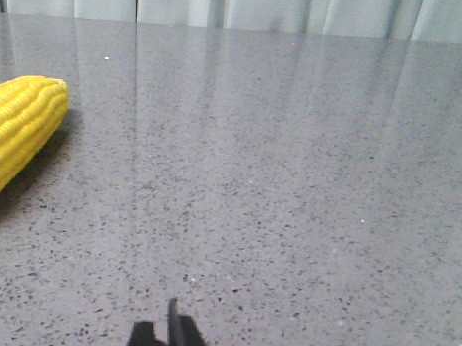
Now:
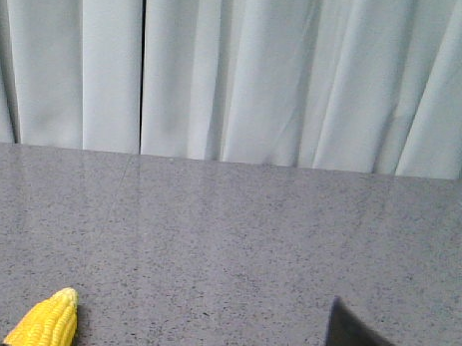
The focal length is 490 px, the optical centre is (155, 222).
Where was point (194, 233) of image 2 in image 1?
[196, 69]
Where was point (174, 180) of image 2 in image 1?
[174, 38]
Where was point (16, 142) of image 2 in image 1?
[3, 11]
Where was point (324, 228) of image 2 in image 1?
[338, 69]
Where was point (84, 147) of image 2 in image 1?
[76, 16]
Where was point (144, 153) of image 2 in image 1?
[141, 20]
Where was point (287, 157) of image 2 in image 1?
[296, 25]
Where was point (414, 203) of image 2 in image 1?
[433, 57]
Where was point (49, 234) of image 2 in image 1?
[37, 66]
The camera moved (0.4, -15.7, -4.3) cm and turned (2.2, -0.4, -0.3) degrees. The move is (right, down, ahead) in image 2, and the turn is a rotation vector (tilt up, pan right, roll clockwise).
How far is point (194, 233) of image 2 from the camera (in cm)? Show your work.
Match in image 1: (196, 69)
Lens distortion: small
Without the rotation = (196, 69) rotated by (-2.2, 0.4, 0.3) degrees = (200, 90)
Disparity in y = 90 − 233 = -143 px
Pixels from centre = 90 − 222 = -132 px
Depth = (focal length × move down − pixels from centre × move ahead) ÷ disparity = (490 × (-15.7) − (-132) × (-4.3)) ÷ (-143) = (-7693 − 567.6) ÷ (-143) = -8260.6 ÷ (-143) = 57.8 cm
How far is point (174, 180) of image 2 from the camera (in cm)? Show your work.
Match in image 1: (174, 38)
Lens distortion: small
Without the rotation = (174, 38) rotated by (-2.2, 0.4, 0.3) degrees = (178, 59)
Disparity in y = 59 − 180 = -121 px
Pixels from centre = 59 − 222 = -163 px
Depth = (focal length × move down − pixels from centre × move ahead) ÷ disparity = (490 × (-15.7) − (-163) × (-4.3)) ÷ (-121) = (-7693 − 700.9) ÷ (-121) = -8393.9 ÷ (-121) = 69.4 cm
